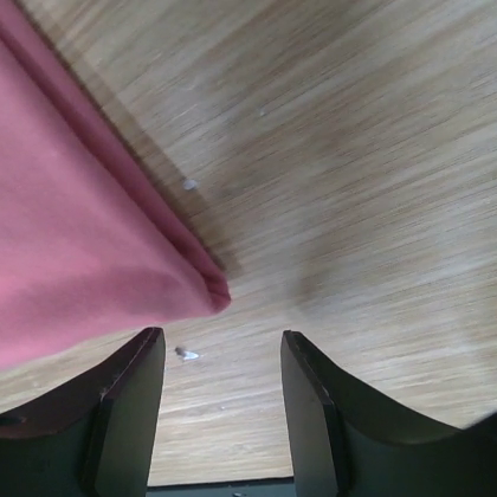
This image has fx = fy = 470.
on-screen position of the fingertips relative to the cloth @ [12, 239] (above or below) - below
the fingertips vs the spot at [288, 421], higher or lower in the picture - higher
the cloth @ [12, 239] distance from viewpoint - 15.2 cm
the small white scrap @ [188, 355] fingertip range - 4.3 cm
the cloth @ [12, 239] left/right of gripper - left
